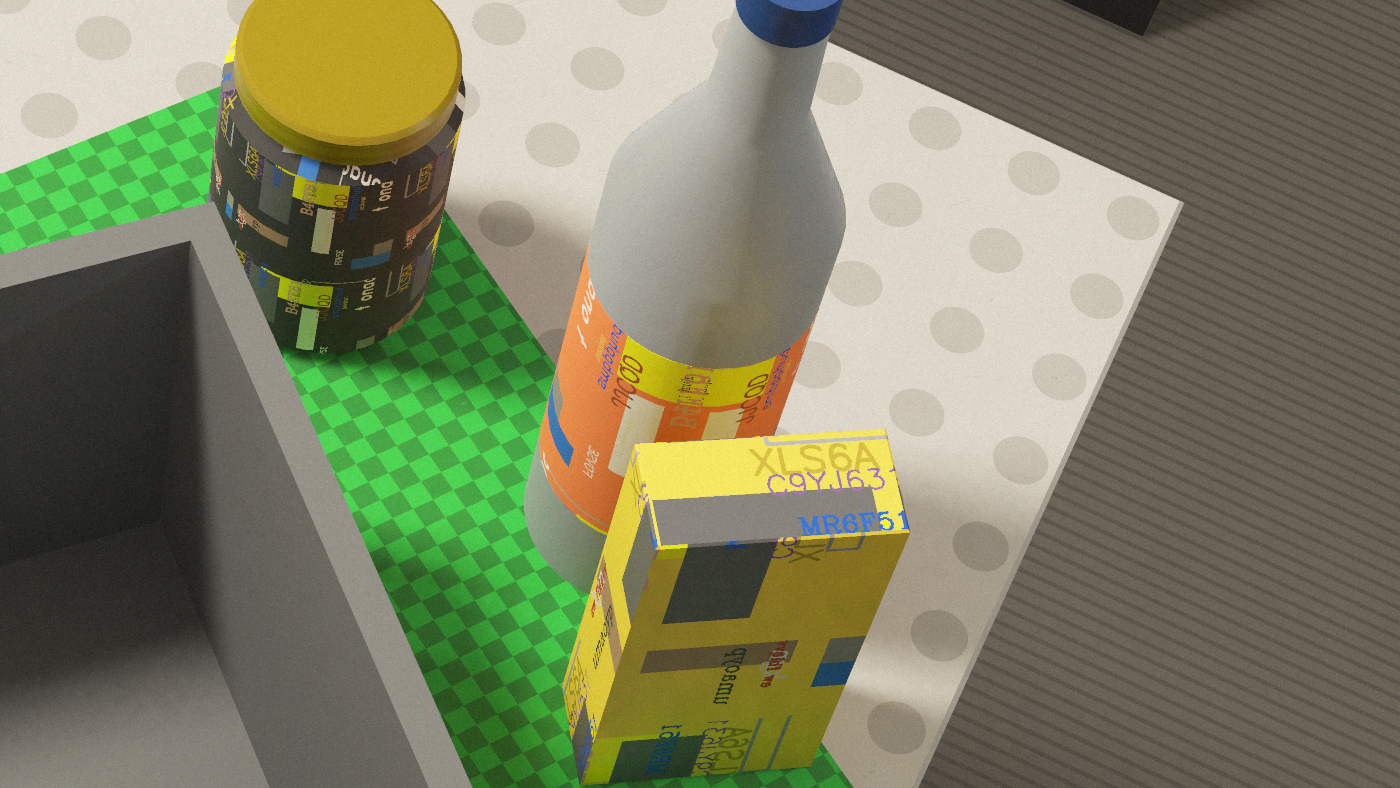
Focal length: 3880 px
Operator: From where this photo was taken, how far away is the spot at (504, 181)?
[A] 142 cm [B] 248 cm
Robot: A
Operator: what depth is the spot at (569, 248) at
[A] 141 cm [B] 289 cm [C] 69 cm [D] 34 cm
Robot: A
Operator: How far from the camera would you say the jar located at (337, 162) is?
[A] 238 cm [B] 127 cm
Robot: B
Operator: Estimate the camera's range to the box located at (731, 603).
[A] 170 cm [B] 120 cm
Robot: B
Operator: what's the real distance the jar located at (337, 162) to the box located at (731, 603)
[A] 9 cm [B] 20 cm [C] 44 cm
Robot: B
